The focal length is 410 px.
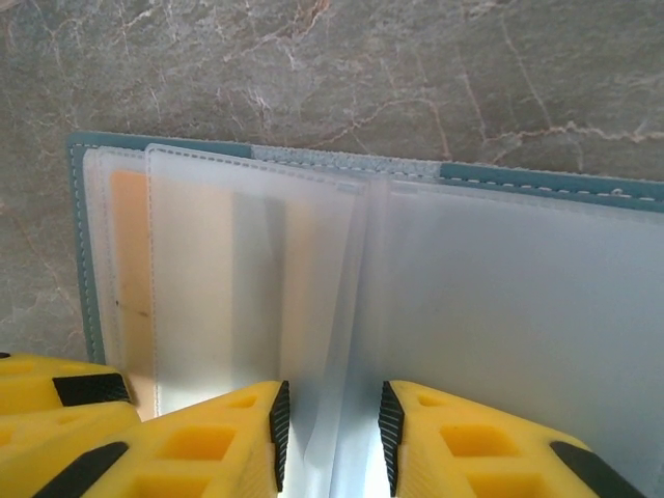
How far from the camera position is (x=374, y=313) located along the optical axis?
0.084m

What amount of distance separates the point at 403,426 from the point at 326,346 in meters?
0.023

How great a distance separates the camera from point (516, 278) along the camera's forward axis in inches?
2.91

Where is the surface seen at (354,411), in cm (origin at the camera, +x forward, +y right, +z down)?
(9.2, 0.4, 3.8)

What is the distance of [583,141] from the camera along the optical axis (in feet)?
0.233

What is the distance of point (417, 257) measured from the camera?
0.260 ft

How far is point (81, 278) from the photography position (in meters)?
0.128

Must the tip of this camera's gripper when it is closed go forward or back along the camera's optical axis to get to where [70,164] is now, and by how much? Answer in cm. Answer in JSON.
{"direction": "forward", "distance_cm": 2.6}

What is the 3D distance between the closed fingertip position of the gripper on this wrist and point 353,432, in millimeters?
9

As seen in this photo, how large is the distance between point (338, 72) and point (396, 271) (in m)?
0.043

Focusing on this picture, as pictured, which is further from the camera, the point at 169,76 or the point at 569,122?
the point at 169,76

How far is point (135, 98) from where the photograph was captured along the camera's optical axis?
0.347 ft

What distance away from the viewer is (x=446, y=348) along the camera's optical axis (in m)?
0.081

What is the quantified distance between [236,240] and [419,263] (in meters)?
0.040

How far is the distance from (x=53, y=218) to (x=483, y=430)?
0.135 metres

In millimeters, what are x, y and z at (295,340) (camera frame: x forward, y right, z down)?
(91, -9, 21)

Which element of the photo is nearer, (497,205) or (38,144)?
(497,205)

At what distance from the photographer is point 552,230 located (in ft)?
0.235

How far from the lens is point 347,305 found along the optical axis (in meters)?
0.085

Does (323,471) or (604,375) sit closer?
(604,375)

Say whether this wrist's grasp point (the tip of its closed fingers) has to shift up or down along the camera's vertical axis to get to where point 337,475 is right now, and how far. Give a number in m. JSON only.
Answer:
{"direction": "down", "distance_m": 0.021}

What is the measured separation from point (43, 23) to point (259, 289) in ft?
0.324

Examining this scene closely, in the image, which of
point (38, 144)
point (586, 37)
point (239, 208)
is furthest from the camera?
point (38, 144)

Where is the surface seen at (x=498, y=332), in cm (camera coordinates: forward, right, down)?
(7.7, 3.1, 1.7)

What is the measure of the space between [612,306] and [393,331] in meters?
0.039

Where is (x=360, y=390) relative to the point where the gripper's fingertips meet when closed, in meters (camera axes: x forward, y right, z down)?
(-0.004, 0.005, -0.003)

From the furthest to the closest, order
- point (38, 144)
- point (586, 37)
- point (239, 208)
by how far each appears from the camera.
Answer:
point (38, 144) → point (239, 208) → point (586, 37)
